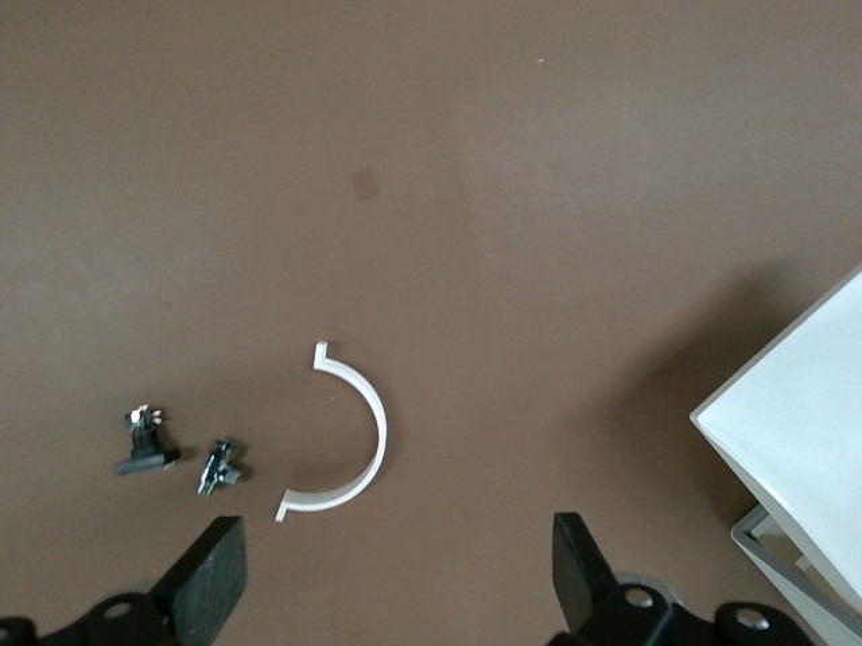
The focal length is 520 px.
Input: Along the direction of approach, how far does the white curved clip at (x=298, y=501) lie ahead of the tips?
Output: About 14.7 inches.
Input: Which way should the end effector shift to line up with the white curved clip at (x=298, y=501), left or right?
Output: Left.
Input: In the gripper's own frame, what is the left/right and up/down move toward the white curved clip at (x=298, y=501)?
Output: 5.3 inches left, then 6.0 inches down.
